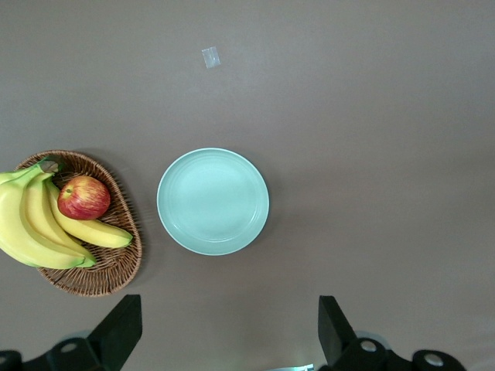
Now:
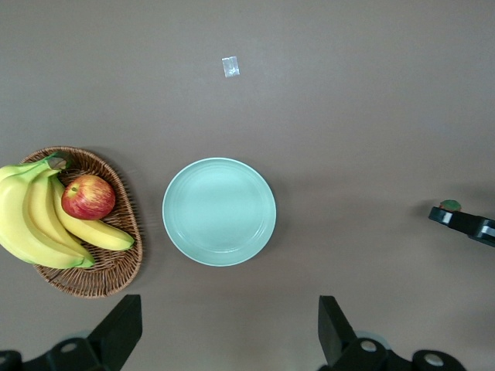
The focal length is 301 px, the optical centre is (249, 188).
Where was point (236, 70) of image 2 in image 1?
[216, 60]
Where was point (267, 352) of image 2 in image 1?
[273, 337]
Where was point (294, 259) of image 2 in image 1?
[291, 242]
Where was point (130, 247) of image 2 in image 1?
[129, 244]
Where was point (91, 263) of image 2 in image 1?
[93, 263]
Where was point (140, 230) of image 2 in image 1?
[137, 227]
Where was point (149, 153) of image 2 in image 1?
[139, 150]
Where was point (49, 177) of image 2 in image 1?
[43, 181]
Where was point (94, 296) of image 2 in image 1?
[99, 294]
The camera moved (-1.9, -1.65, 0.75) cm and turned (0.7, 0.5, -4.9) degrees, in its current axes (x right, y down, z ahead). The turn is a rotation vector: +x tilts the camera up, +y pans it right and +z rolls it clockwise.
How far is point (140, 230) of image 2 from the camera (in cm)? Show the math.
In image 1: (137, 227)
Lens distortion: small
Without the rotation = (137, 227) rotated by (-0.7, -0.5, 4.9) degrees = (131, 221)
Disparity in x = 131 - 140 = -9 px, too small to triangulate
Estimated depth ~ 55.3 cm
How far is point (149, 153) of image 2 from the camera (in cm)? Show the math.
In image 1: (139, 150)
Lens distortion: small
Without the rotation = (139, 150) rotated by (-0.7, -0.5, 4.9) degrees = (140, 144)
Disparity in x = 140 - 149 = -9 px, too small to triangulate
Estimated depth ~ 52.3 cm
